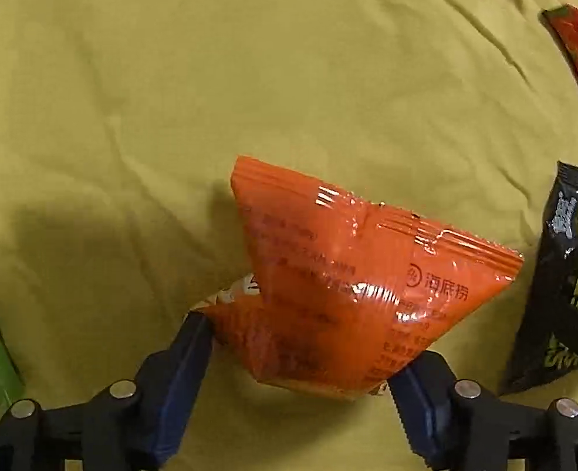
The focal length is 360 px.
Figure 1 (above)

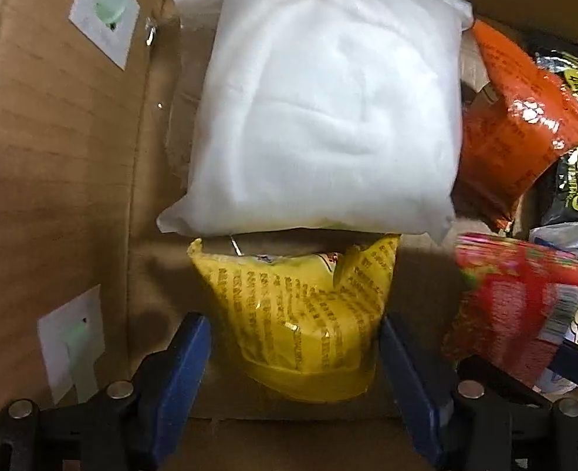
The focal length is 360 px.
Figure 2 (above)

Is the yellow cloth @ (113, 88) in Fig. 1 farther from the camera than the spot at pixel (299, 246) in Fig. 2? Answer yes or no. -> No.
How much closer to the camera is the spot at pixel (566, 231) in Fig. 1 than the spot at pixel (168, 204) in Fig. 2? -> 45 millimetres.
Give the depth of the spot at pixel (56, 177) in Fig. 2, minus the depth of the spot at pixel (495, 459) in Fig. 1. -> 38 millimetres.
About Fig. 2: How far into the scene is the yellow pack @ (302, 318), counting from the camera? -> 109 millimetres.
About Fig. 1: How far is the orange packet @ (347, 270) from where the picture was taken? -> 70 millimetres.
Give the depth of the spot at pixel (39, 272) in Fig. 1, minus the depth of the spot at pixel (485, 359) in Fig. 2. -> -46 millimetres.
